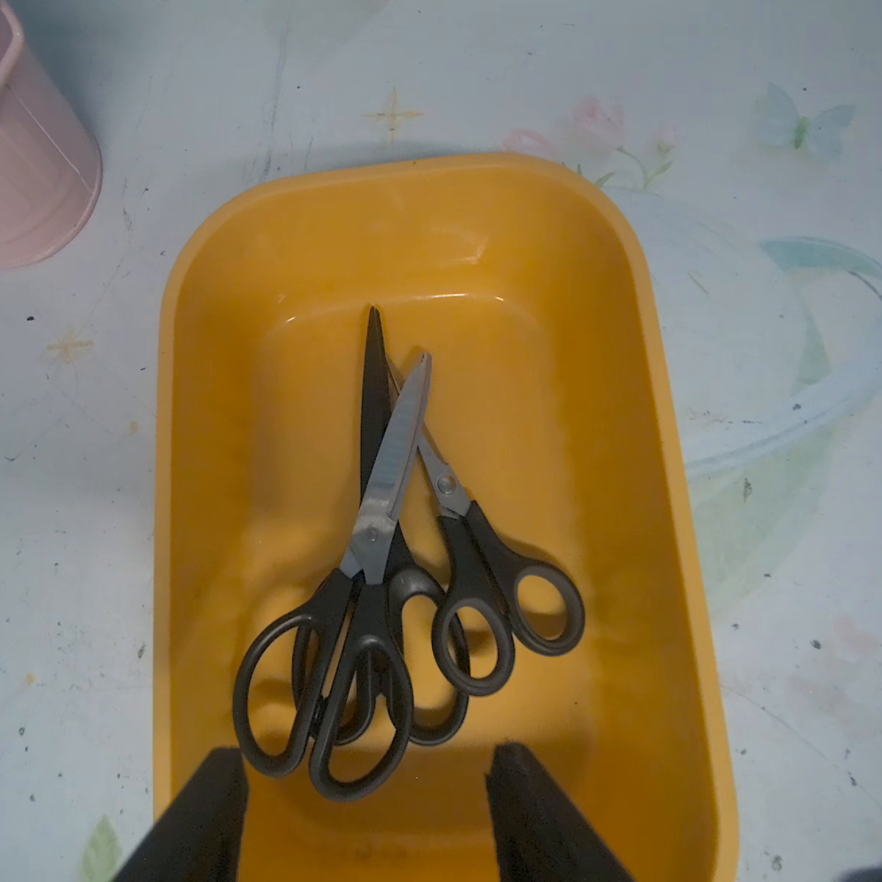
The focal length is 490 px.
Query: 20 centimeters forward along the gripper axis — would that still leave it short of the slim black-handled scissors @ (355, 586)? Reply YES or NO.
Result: NO
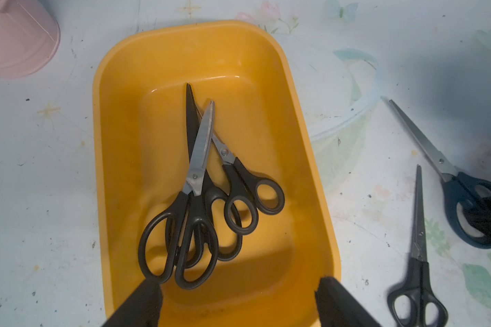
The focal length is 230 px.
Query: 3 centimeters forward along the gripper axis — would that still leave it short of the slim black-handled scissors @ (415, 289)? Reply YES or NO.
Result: YES
